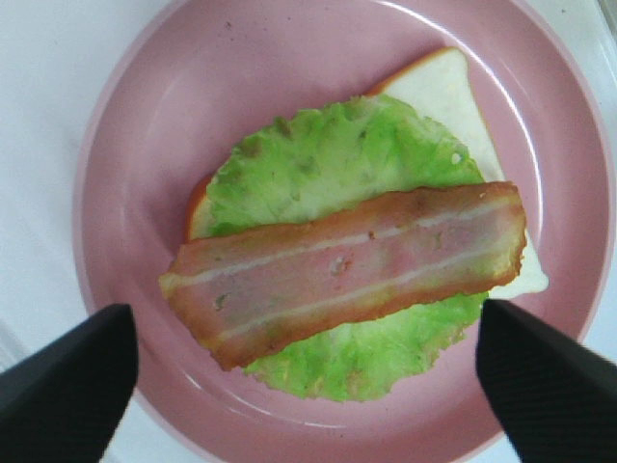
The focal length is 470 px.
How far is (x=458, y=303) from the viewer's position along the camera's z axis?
189 mm

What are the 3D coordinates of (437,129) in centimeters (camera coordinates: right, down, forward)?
(4.8, -3.0, 17.5)

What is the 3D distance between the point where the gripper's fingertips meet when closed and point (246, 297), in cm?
5.0

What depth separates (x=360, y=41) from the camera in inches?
7.57

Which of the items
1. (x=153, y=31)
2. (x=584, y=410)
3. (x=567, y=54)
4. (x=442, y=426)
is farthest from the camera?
(x=442, y=426)

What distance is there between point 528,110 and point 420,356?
111 mm

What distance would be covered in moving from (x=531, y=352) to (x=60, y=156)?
17.2 cm

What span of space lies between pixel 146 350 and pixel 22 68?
0.376ft

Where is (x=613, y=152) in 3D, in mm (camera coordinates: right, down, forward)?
(148, -28, 231)

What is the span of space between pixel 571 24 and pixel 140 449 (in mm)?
266

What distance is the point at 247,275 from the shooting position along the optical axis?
166 mm

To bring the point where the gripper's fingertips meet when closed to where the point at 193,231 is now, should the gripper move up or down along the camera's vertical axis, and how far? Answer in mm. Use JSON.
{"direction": "up", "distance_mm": 24}

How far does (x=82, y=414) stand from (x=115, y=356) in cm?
1.4

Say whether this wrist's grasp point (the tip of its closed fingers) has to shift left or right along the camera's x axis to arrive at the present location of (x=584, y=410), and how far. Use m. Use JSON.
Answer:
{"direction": "right", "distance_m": 0.045}

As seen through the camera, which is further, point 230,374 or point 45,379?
point 230,374

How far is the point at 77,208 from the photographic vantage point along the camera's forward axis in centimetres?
16.3

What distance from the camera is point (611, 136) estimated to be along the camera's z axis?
9.04 inches

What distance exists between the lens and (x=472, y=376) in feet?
0.709

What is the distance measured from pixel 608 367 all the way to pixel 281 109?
0.468 ft

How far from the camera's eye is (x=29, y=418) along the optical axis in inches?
2.86

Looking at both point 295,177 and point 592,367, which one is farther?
point 295,177

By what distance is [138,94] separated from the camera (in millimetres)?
171

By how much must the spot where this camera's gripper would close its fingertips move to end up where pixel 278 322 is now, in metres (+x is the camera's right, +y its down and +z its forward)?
(-0.010, 0.008, 0.049)

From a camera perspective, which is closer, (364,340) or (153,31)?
(153,31)

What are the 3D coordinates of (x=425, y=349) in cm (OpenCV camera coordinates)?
(4.8, 5.6, 19.1)

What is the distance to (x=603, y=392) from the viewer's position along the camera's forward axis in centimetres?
7.7

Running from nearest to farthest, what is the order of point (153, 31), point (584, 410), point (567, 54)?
point (584, 410)
point (153, 31)
point (567, 54)
